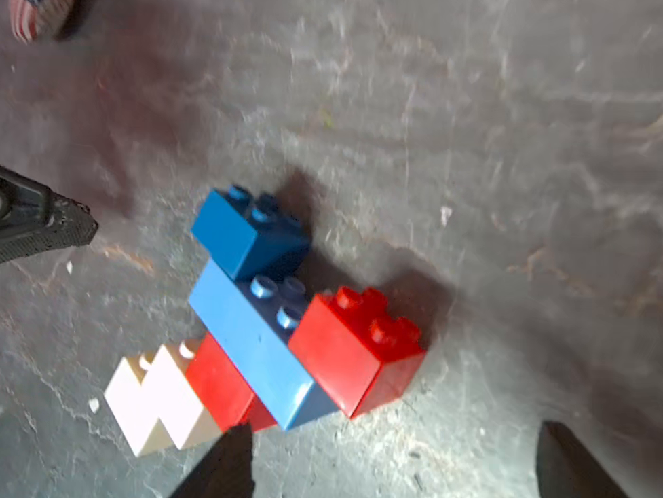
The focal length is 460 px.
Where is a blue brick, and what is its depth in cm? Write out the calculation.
Pixel: (254, 312)
Endpoints: (235, 281), (332, 411)
Apparent size = sqrt((332 - 235)**2 + (411 - 281)**2) = 162 px
Actual size ~ 5.4 cm
Depth = focal length * actual size / apparent size = 460 * 5.4 / 162 = 15.3 cm
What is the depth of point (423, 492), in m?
0.152
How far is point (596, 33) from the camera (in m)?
0.147
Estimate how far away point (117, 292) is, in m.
0.251
